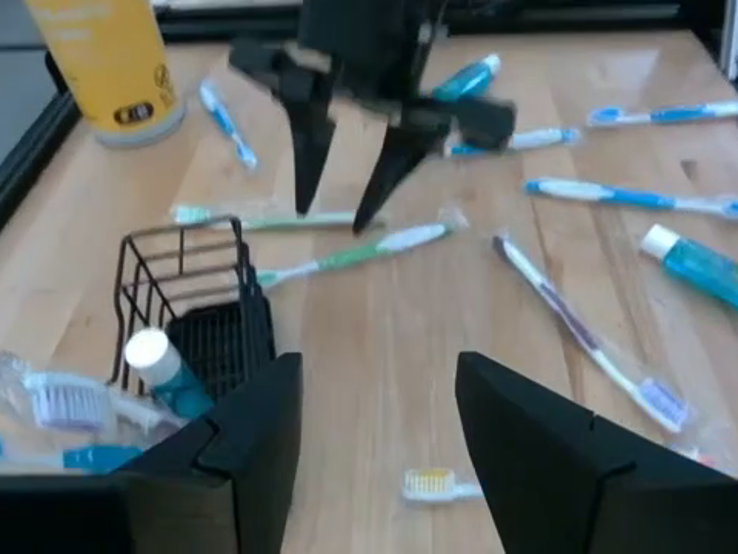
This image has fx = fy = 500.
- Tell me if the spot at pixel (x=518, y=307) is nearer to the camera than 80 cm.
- yes
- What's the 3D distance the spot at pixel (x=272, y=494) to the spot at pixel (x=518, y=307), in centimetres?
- 32.7 cm
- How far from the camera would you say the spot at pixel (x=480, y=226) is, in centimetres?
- 43.2 cm
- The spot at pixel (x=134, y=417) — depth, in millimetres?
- 178 mm
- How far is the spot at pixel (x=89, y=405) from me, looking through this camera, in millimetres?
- 147 mm
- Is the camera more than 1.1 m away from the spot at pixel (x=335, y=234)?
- no
